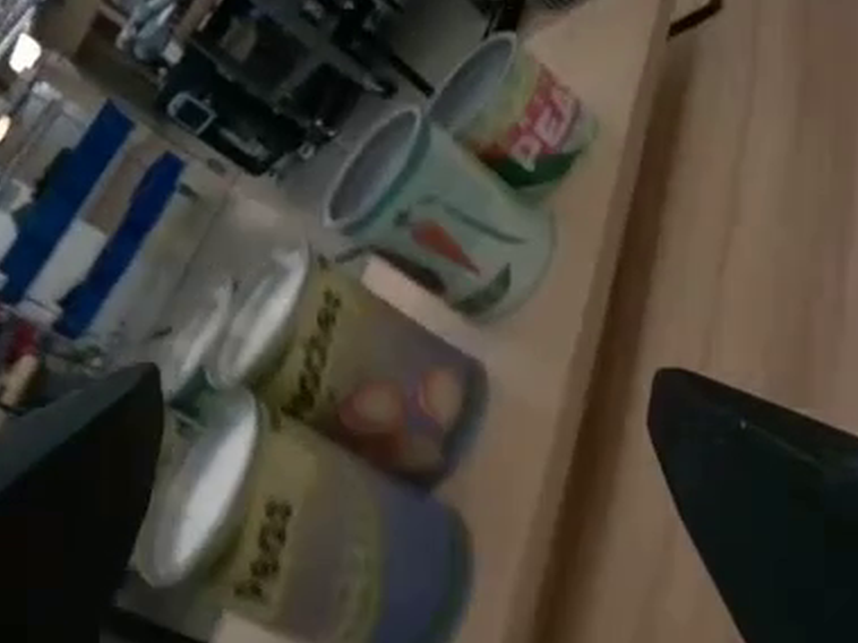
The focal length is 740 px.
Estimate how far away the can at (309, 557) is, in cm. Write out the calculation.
Actual span ≈ 6.2 cm
Endpoints: (276, 630), (355, 459)
Span in pixels = √((355 − 276)² + (630 − 459)²) = 188 px
Distance = focal length × actual span ÷ span in pixels = 740 × 6.2 ÷ 188 = 24.4 cm
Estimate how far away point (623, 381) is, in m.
0.314
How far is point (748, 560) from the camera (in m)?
0.087
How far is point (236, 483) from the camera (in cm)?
22.1
